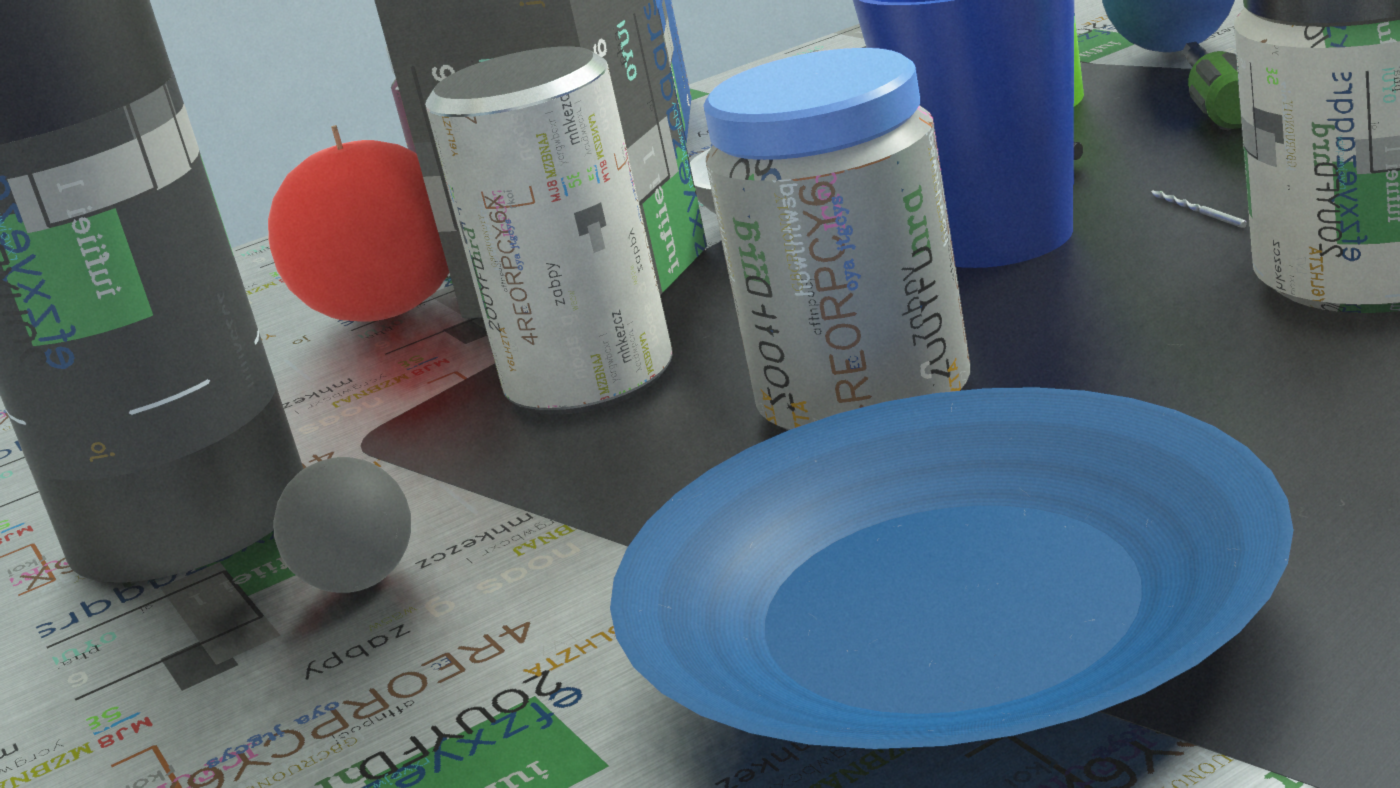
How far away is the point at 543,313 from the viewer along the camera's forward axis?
25.48 inches

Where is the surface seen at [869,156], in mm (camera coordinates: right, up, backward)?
(52, 73, -561)

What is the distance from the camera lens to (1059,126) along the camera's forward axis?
0.70 metres

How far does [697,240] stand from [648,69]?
0.267 feet

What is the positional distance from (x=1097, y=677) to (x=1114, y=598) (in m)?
0.04

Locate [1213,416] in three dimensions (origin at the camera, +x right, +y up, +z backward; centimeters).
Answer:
(16.1, -0.7, -57.0)

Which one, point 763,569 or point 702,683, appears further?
point 763,569

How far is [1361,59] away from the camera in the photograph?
0.57 metres

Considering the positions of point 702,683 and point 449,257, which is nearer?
point 702,683

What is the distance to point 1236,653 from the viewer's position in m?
0.46

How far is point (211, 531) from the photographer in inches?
24.20

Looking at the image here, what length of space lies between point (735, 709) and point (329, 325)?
417 millimetres

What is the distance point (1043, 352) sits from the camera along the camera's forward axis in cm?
63.6

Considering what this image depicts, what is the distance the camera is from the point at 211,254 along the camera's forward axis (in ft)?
1.98

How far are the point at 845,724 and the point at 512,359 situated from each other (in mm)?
262

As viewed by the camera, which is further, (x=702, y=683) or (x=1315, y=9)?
(x=1315, y=9)

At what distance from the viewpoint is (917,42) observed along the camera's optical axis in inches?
26.47
